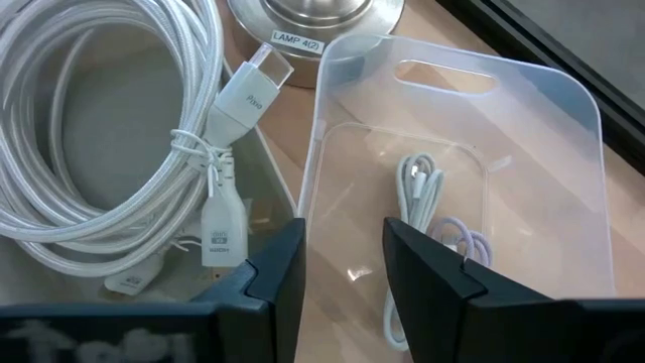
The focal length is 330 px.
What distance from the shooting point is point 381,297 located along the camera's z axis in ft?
0.67

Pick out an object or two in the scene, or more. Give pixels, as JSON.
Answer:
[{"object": "clear bin", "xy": [524, 151]}]

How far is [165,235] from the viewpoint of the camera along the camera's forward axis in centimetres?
14.3

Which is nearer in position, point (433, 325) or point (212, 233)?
point (433, 325)

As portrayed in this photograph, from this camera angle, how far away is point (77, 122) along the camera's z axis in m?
0.21

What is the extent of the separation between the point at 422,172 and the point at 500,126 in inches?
3.53

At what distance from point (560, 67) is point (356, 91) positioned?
0.520 ft

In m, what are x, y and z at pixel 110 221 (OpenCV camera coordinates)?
(-0.086, 0.017, 0.132)

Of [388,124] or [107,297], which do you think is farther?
[388,124]

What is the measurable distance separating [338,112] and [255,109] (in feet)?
0.38

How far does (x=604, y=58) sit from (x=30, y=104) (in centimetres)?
40.2

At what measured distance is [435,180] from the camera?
0.20 meters

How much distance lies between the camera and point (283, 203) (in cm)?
14.0

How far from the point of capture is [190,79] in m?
0.13

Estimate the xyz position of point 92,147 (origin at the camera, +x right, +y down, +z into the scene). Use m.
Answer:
(-0.150, -0.021, 0.212)

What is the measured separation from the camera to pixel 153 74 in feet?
0.75

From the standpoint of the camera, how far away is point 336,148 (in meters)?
0.23

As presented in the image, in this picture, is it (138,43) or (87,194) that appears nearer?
(87,194)
